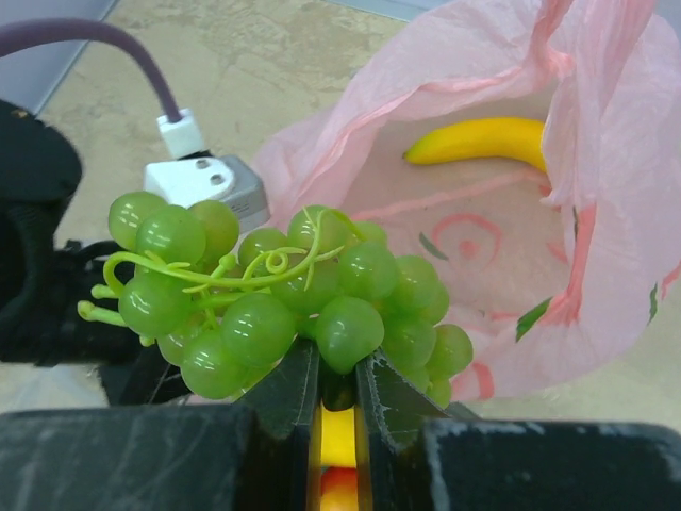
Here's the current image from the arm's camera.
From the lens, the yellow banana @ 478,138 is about 431 millimetres away.
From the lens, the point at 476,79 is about 291 millimetres away.
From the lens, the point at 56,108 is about 608 millimetres away.
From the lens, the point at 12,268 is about 178 millimetres away.
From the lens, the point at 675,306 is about 368 millimetres away.
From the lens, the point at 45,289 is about 196 millimetres away.
